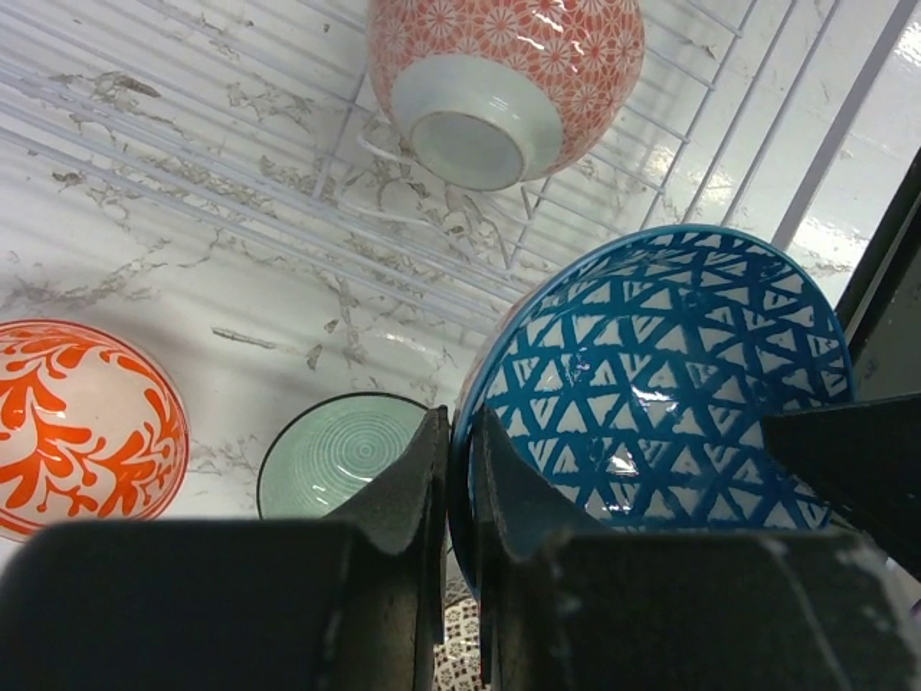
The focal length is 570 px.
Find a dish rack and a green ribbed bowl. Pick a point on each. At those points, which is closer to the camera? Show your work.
Dish rack: at (225, 111), depth ≈ 28.7 cm
Green ribbed bowl: at (340, 442), depth ≈ 32.7 cm
Compare the depths: 28.7 < 32.7
Closer: dish rack
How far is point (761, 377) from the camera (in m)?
0.174
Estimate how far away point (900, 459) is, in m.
0.136
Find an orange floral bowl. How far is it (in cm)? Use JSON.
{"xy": [94, 431], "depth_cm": 30.5}
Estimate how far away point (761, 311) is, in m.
0.165
